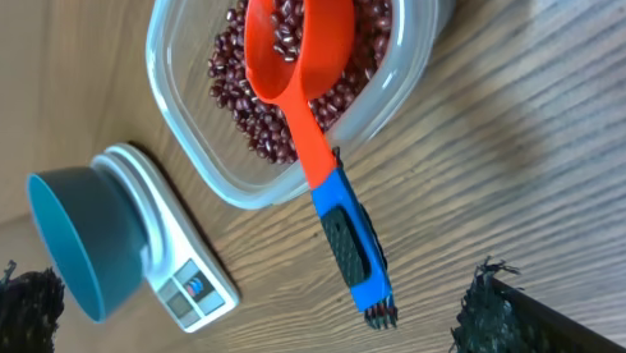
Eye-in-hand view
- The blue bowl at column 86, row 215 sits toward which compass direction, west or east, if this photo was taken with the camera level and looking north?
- West.
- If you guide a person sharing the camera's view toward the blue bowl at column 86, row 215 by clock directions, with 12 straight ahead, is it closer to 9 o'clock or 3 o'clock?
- 9 o'clock.
